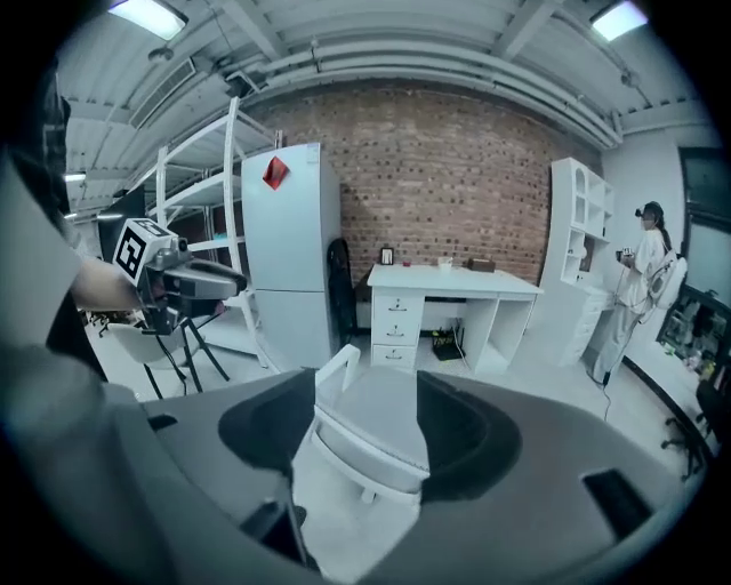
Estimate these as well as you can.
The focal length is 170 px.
Tell me the distance from the viewpoint to the spot at pixel <481, 302>. In centimetres, please. Don't use digits.
One hundred sixteen centimetres.

Please report the distance between the lens and the spot at pixel <479, 227>. In centimetres, please. Don't use digits.
One hundred thirty centimetres.

Which of the spot at pixel <492, 247> and the spot at pixel <320, 277> is the camera farther from?
The spot at pixel <492, 247>.

